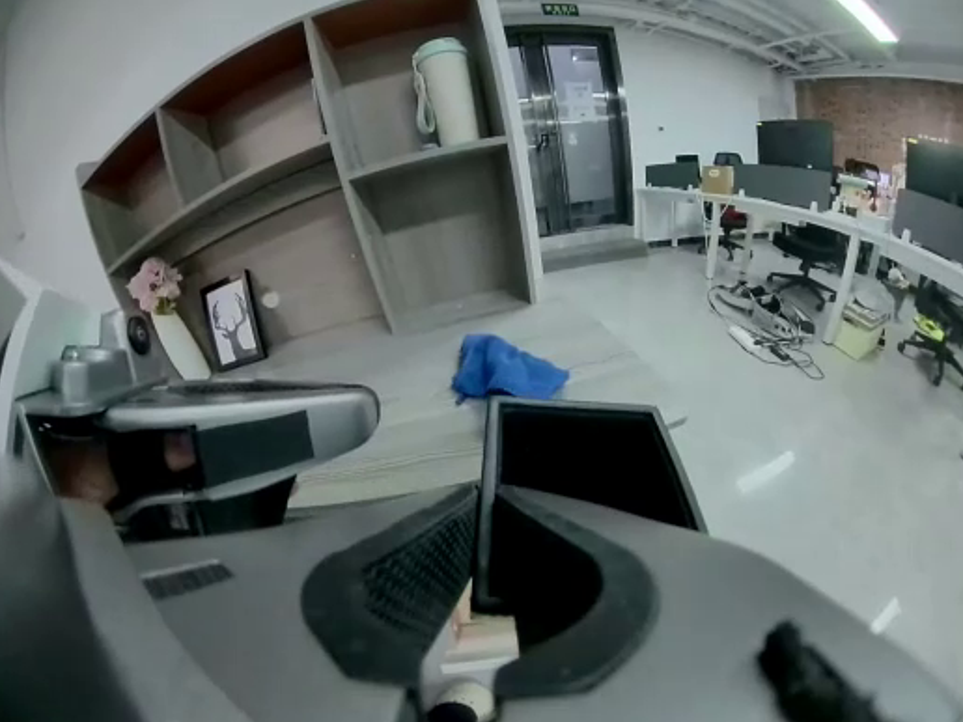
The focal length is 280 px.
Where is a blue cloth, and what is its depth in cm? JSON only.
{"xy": [495, 366], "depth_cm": 28.4}
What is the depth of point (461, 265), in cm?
56.8
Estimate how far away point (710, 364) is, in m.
1.246
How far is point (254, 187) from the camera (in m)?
0.380
